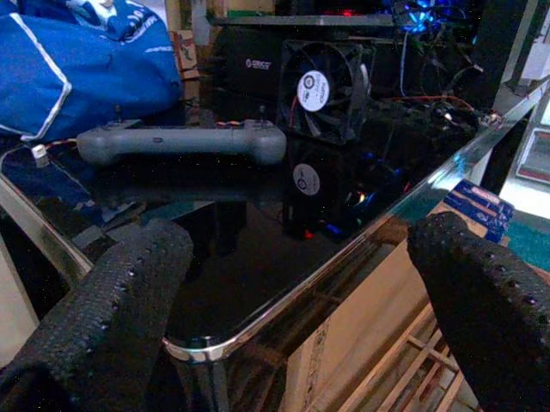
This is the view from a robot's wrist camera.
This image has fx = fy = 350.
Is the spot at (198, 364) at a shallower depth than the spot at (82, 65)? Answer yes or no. yes
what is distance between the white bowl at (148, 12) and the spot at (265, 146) There isn't a white bowl in this view.
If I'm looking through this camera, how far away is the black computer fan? Around 421 mm.
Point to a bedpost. I can't answer that: there isn't a bedpost in the photo.
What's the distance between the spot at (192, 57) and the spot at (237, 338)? approx 768 mm
